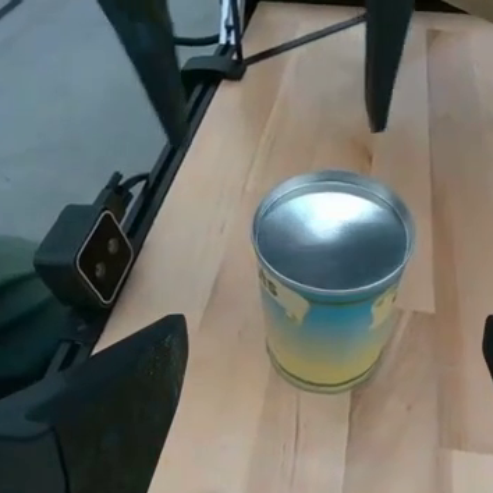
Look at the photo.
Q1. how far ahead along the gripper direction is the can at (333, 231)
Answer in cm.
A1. roughly 8.4 centimeters

